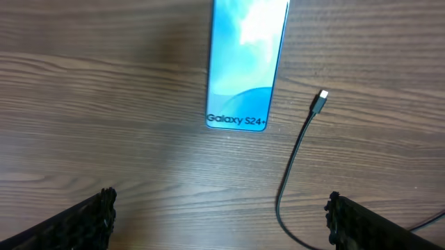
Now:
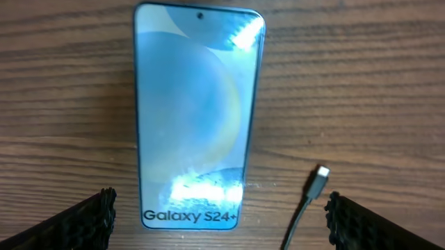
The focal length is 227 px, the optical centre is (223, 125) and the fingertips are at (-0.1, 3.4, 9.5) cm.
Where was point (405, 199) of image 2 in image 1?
[381, 120]
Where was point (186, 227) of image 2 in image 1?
[233, 127]
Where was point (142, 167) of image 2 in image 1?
[210, 83]
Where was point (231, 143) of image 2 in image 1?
[265, 70]
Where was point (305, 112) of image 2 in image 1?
[314, 52]
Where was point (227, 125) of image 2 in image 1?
[264, 57]
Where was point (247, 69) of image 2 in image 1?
[279, 22]
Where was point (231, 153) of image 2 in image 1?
[265, 77]
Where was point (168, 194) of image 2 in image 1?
[224, 103]
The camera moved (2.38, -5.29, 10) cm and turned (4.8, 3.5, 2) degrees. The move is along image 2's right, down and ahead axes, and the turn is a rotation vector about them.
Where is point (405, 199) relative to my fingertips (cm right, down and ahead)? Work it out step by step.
Same point in image 1: (381, 120)
Lens distortion: small
With the camera's turn undone = (381, 120) rotated by (-4.8, -3.5, -2) degrees = (361, 134)
Disparity in y = 134 - 199 = -65 px
Pixels from centre = 134 - 125 = 9 px
Depth = (focal length * move down - pixels from centre * move ahead) / disparity = (227 * (-5.29) - 9 * 10) / (-65) = (-1200.83 - 90) / (-65) = -1290.83 / (-65) = 19.9 cm
Right of the camera ~ 16.2 cm
Down from the camera ~ 6.6 cm
From the fingertips = (right, down, depth) - fingertips = (16.2, 6.6, 19.9) - (-0.1, 3.4, 9.5) = (16.3, 3.2, 10.4) cm
Between the fingers? no
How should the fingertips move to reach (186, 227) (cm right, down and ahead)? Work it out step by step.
Same point in image 1: (233, 127)
Lens distortion: small
With the camera's turn undone = (233, 127) rotated by (-4.8, -3.5, -2) degrees = (220, 146)
Disparity in y = 146 - 227 = -81 px
Pixels from centre = 146 - 125 = 21 px
Depth = (focal length * move down - pixels from centre * move ahead) / disparity = (227 * (-5.29) - 21 * 10) / (-81) = (-1200.83 - 210) / (-81) = -1410.83 / (-81) = 17.4 cm
Right of the camera = (x - centre x) * depth / focal length = (186 - 223) * 17.4 / 227 = -2.8 cm
Down from the camera = (y - centre y) * depth / focal length = (227 - 125) * 17.4 / 227 = 7.8 cm
From the fingertips = (right, down, depth) - fingertips = (-2.8, 7.8, 17.4) - (-0.1, 3.4, 9.5) = (-2.7, 4.4, 7.9) cm
Between the fingers? no
